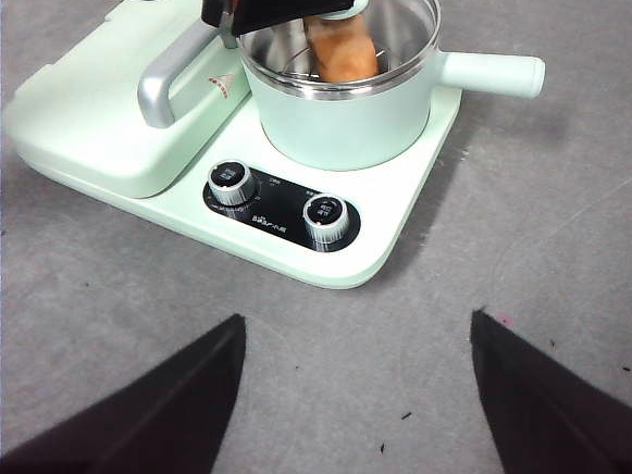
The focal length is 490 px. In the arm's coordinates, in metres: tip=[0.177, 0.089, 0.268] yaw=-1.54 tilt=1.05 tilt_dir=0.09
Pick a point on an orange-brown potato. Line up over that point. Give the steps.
Orange-brown potato: pixel (343, 49)
Going straight down, the gripper lands: below the image
Error right in the image ≈ -0.021 m
Error up in the image ≈ 0.280 m
Image right, in the arm's axes = (cos(yaw), sin(yaw)) = (cos(-1.54), sin(-1.54)) = (0.031, -1.000)
Image up, in the arm's axes = (-sin(yaw), cos(yaw)) = (1.000, 0.031)
Move = error right × image right + error up × image up = -0.021 × (0.031, -1.000) + 0.280 × (1.000, 0.031) = (0.279, 0.030) m
Target = tip + move = (0.177, 0.089) + (0.279, 0.030) = (0.456, 0.119) m
Distance to move = √(0.279² + 0.030²) = 0.281 m
Lined up before moving (within 0.02 m)? 0.281 ≥ 0.02, so no
